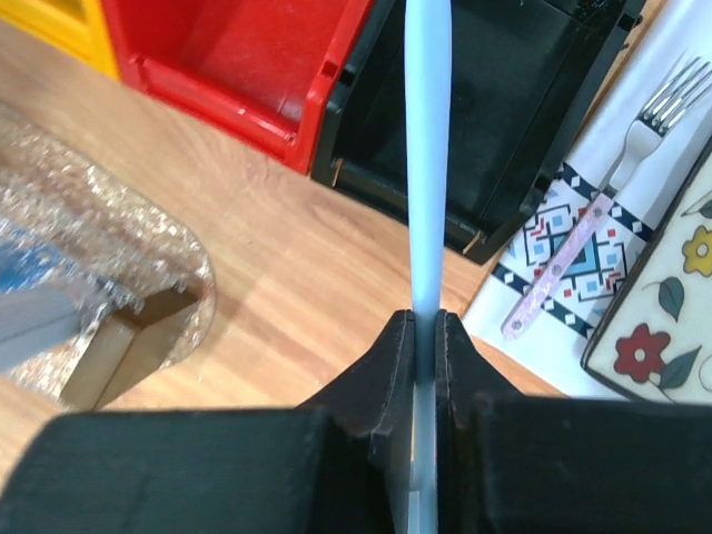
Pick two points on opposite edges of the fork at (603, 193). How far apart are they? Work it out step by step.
Physical span ≈ 21.8 cm
Edges: (502, 325), (706, 61)
Span in the image = √((706 - 502)² + (325 - 61)²) = 334 px
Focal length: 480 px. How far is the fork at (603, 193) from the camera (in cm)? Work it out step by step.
Depth = focal length × physical span / span in the image = 480 × 21.8 / 334 = 31.3 cm
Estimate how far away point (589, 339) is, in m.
0.324
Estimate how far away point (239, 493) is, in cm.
3.0
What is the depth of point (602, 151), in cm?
31.5
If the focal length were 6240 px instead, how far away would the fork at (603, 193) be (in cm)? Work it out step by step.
Depth = focal length × physical span / span in the image = 6240 × 21.8 / 334 = 407.3 cm
